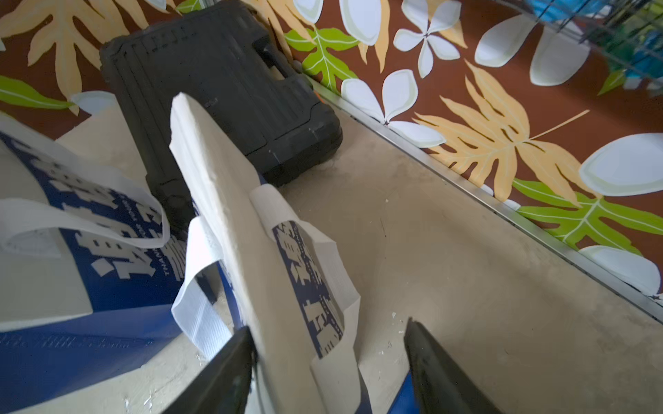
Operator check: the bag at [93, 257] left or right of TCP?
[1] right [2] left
[2] left
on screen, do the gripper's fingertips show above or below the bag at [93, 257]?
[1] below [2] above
[1] below
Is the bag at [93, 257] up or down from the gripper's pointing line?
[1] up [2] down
[2] down
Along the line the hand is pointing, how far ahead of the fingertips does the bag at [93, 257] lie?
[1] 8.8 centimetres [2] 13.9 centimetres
[1] 8.8 centimetres
